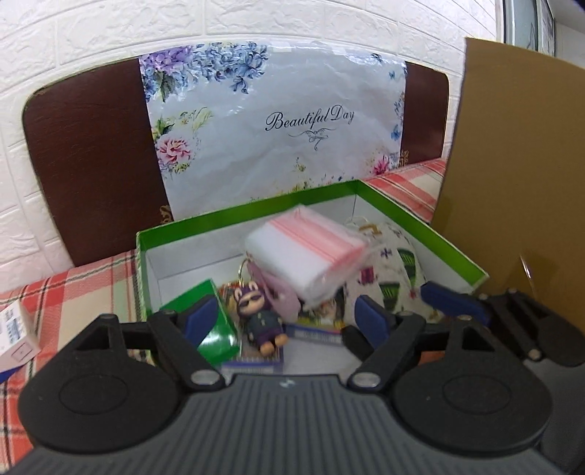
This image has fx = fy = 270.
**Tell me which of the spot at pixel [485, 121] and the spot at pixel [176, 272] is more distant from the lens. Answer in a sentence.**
The spot at pixel [176, 272] is deeper.

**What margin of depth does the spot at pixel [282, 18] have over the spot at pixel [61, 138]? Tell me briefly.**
Around 76 mm, I think.

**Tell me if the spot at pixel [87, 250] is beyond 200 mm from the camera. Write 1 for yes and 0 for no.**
1

